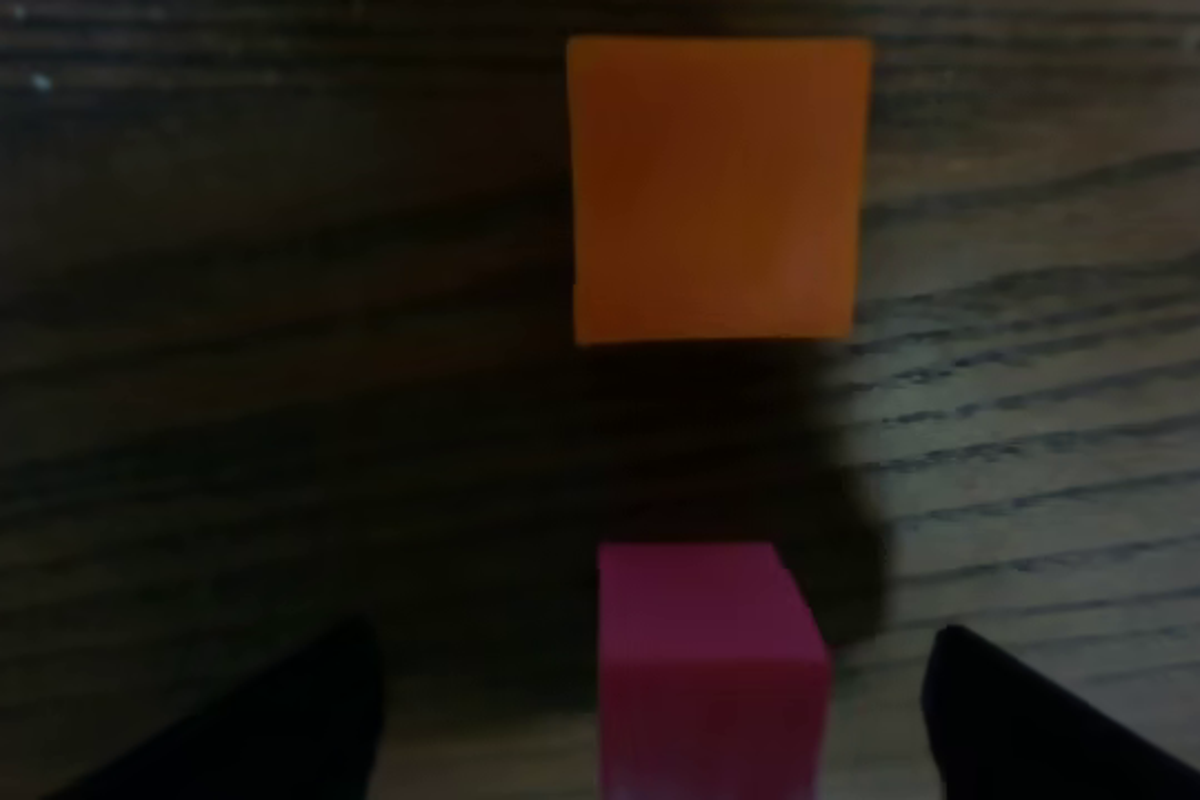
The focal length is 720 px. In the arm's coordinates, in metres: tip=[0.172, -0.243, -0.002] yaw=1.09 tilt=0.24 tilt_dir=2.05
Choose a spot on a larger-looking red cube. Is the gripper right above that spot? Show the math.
Larger-looking red cube: at (714, 658)
Spot straight below the gripper: (648, 668)
Gap right in the picture ≈ 0.006 m
Gap up in the picture ≈ 0.012 m
Picture right, in the arm's axes = (cos(yaw), sin(yaw)) = (cos(1.09), sin(1.09)) = (0.462, 0.887)
Picture up, in the arm's axes = (-sin(yaw), cos(yaw)) = (-0.887, 0.462)
Move = gap right × picture right + gap up × picture up = 0.006 × (0.462, 0.887) + 0.012 × (-0.887, 0.462) = (-0.008, 0.011) m
Goal = tip + move = (0.172, -0.243) + (-0.008, 0.011) = (0.164, -0.232) m
Distance to move = √((-0.008)² + 0.011²) = 0.014 m
Lined up (within 0.02 m)? 0.014 < 0.02, so yes
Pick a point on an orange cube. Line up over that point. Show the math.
Orange cube: at (718, 121)
Spot straight below the gripper: (648, 668)
Gap right in the picture ≈ 0.005 m
Gap up in the picture ≈ 0.067 m
Picture right, in the arm's axes = (cos(yaw), sin(yaw)) = (cos(1.09), sin(1.09)) = (0.462, 0.887)
Picture up, in the arm's axes = (-sin(yaw), cos(yaw)) = (-0.887, 0.462)
Move = gap right × picture right + gap up × picture up = 0.005 × (0.462, 0.887) + 0.067 × (-0.887, 0.462) = (-0.057, 0.035) m
Goal = tip + move = (0.172, -0.243) + (-0.057, 0.035) = (0.115, -0.208) m
Distance to move = √((-0.057)² + 0.035²) = 0.067 m
Lined up already (within 0.02 m)? 0.067 ≥ 0.02, so no
